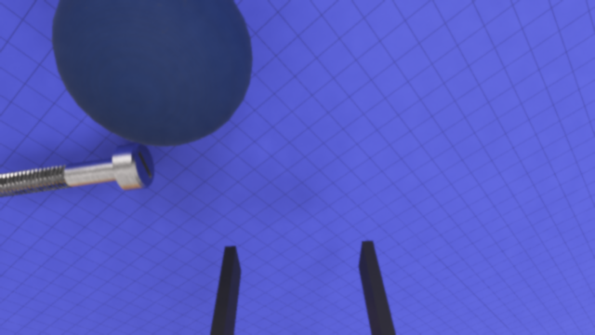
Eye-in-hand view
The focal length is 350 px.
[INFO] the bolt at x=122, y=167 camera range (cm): 11
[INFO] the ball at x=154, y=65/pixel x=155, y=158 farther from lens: pixel x=155, y=158
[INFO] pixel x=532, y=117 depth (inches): 5
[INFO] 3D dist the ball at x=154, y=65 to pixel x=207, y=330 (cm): 17
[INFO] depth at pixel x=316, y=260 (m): 0.16
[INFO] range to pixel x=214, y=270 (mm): 161
